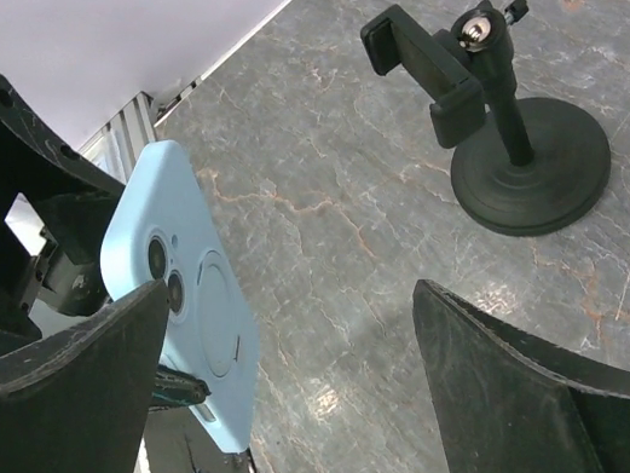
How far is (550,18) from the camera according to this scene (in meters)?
0.401

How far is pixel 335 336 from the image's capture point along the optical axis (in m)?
0.413

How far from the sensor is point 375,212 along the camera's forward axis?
430mm

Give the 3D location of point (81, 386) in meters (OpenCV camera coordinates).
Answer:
(-0.044, 0.029, 0.088)

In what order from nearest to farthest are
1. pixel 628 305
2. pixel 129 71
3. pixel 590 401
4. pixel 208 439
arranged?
pixel 590 401
pixel 628 305
pixel 208 439
pixel 129 71

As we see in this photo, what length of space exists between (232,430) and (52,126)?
625 millimetres

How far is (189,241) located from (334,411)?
26.2 cm

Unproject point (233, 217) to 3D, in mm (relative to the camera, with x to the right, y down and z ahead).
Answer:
(-89, -21, 516)

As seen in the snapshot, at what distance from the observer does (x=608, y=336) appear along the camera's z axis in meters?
0.316

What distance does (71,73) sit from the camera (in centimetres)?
62.3

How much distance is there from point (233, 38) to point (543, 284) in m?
0.537

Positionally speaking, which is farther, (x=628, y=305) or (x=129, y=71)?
(x=129, y=71)

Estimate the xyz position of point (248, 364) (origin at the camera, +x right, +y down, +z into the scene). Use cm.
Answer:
(-3.6, 6.9, 25.5)

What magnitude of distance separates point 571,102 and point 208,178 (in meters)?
0.376

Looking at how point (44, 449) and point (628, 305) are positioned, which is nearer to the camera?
point (44, 449)

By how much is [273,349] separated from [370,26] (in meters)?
0.300

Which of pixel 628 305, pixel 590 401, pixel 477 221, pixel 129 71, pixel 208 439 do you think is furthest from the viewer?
pixel 129 71

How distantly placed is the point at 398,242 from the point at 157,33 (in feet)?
1.488

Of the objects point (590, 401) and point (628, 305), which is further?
point (628, 305)

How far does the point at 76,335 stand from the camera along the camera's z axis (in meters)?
0.098

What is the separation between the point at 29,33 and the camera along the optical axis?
1.841 feet

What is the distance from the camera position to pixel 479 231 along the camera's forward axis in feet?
1.242

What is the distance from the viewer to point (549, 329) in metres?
0.334
